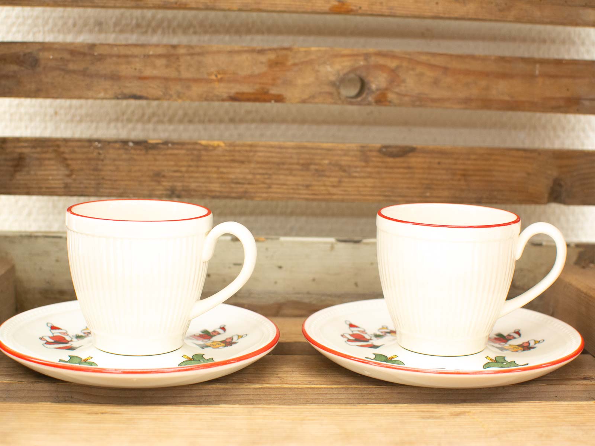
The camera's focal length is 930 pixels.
Question: Taking depth into account, what's the distance between the white ceramic cup near x=146, y=270 and the point at x=324, y=22?
Answer: 25.1 centimetres

Question: Determine whether the white ceramic cup near x=146, y=270 is located at a distance greater than 100 centimetres from the camera. Write 1 for yes and 0 for no.
Answer: 0

Question: What's the distance to the white saucer near x=401, y=365 from the camera position?
Answer: 46.3 centimetres

Question: Which of the point at x=93, y=307 and the point at x=324, y=22 is at the front, depth-wise?
Answer: the point at x=93, y=307

Question: How far is the cup handle near x=243, y=272 from me, looking through this camera?
Answer: 47.8 centimetres

Question: Work out how far the white saucer near x=401, y=365 is from the cup handle near x=243, y=272.
Answer: 9.3 centimetres

Question: Please tell me the depth of the point at x=151, y=228 as seen from the camera.
Answer: 45.6 centimetres

